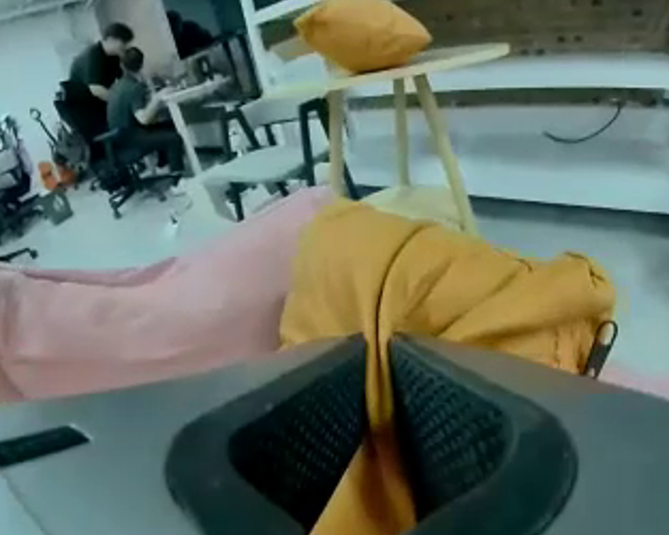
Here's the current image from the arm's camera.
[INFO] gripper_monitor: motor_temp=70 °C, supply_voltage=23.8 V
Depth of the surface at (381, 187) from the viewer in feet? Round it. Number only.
5
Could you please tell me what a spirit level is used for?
A spirit level is used to check whether a surface is perfectly horizontal or vertical.
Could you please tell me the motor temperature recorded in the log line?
70 °C
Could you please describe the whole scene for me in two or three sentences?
A gripper with dark, textured pads is pinching a piece of orange-yellow fabric, with pink fabric lying behind it. Beyond that, an orange cushion rests on a light wooden table with a pale chair nearby. In the background, two people in dark clothes are at a desk in a bright room.
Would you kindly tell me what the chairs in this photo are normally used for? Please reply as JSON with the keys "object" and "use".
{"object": "chair", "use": "sitting on"}
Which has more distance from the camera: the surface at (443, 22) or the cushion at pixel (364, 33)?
surface at (443, 22)
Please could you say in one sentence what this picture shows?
The picture shows a gripper holding orange-yellow fabric in a bright workspace, with a table, chairs and two people behind it.
